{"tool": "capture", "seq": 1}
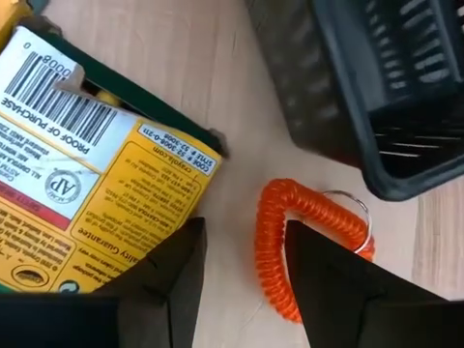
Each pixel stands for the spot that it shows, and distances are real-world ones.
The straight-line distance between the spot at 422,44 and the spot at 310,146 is 8.2 cm.
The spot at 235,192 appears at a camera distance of 11.3 cm.
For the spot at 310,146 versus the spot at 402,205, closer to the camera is the spot at 310,146.
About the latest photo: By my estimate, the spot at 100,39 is 10.1 cm from the camera.
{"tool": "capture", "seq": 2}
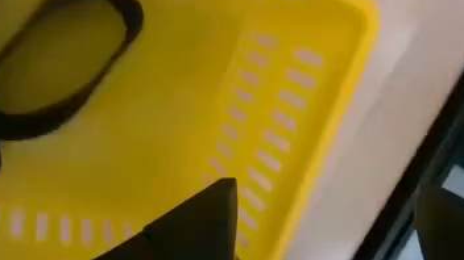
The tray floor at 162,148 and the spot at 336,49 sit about 8.4 cm from each other.
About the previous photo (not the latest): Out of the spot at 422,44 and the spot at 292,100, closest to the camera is the spot at 292,100.
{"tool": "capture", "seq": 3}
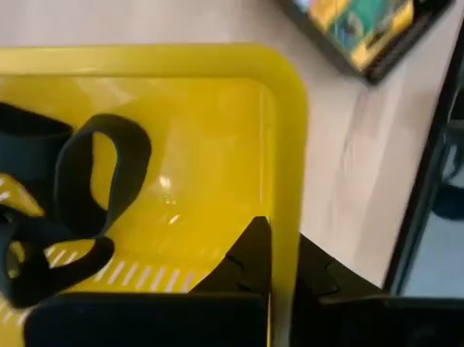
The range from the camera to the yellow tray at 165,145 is 17.9 cm.
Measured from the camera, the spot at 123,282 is 18.1 cm away.
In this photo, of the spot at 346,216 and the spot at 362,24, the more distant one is the spot at 346,216.
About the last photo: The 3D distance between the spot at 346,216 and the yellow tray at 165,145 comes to 26.2 cm.
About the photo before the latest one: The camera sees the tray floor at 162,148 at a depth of 18.1 cm.
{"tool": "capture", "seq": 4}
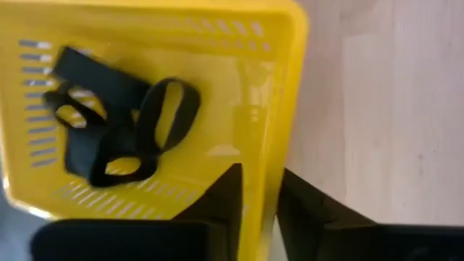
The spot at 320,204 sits 6.9 cm from the camera.
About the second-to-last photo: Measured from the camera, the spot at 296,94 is 6.3 cm away.
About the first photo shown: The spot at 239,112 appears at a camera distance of 11.5 cm.
